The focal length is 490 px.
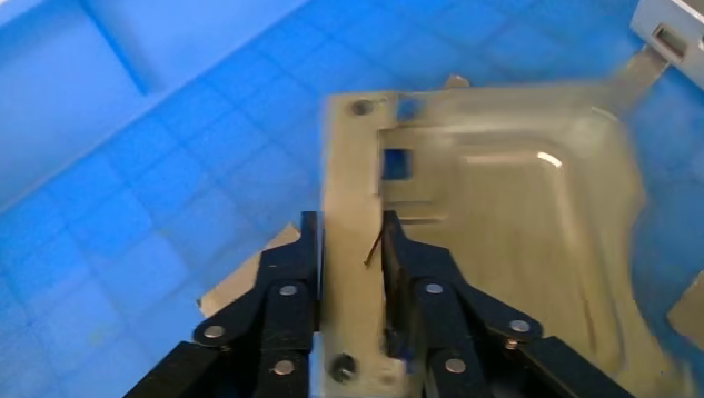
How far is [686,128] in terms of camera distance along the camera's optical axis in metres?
0.236

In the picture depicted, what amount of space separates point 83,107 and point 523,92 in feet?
0.752

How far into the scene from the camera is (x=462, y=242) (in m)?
0.205

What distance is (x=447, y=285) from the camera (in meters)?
0.124

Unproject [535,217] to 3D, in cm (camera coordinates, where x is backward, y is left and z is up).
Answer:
(-20.8, -7.6, -0.8)

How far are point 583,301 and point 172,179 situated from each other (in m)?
0.205

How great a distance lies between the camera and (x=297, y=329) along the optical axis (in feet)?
0.344

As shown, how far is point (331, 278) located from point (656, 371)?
124 millimetres

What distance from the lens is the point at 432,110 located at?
0.741 ft

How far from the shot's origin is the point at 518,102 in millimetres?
225

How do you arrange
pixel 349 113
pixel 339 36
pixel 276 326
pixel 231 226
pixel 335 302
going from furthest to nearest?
pixel 339 36 → pixel 231 226 → pixel 349 113 → pixel 335 302 → pixel 276 326

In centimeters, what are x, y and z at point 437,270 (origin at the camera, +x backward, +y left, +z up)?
(-13.1, -2.3, -1.9)

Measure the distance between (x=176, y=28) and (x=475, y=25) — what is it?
17.1 centimetres

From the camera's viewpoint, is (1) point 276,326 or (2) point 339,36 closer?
(1) point 276,326

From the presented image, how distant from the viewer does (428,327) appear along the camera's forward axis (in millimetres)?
107

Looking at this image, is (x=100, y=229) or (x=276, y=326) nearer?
(x=276, y=326)

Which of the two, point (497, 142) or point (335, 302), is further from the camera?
point (497, 142)

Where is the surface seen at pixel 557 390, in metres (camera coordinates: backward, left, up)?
(-0.093, -0.039, -0.036)

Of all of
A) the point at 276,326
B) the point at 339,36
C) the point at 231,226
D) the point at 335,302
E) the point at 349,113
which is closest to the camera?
the point at 276,326

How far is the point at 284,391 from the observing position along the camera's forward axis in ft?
0.286

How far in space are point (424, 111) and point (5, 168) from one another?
0.739 feet

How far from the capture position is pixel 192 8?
27.1cm

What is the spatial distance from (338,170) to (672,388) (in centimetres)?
14.2
